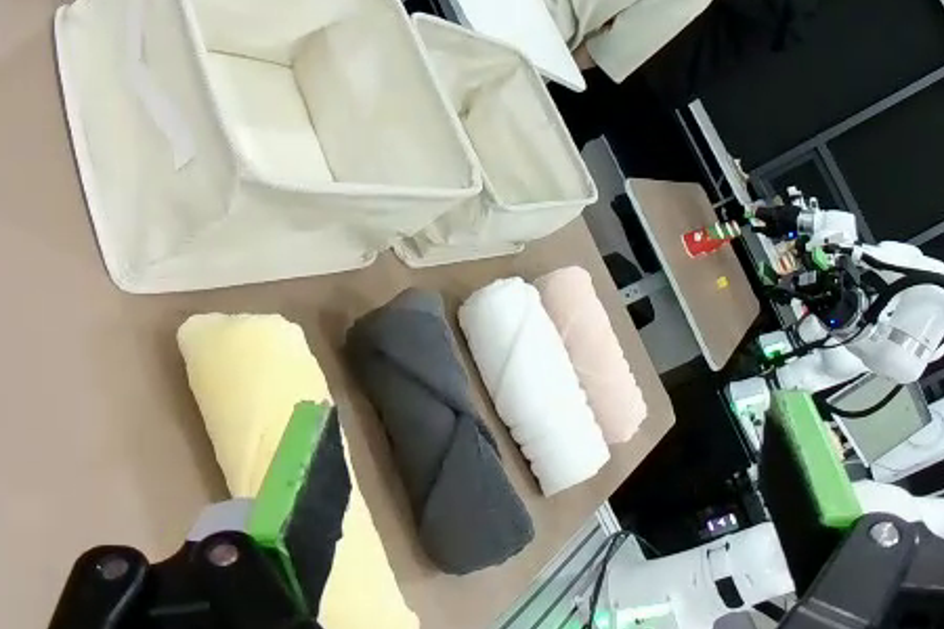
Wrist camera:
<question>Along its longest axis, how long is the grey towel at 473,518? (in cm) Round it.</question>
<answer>About 20 cm</answer>
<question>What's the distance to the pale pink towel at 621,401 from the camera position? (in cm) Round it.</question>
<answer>About 89 cm</answer>
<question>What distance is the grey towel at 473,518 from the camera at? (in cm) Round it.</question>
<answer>About 50 cm</answer>
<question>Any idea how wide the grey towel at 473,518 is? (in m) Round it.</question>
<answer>About 0.07 m</answer>
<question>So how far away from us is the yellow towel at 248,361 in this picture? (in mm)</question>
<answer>About 401 mm</answer>
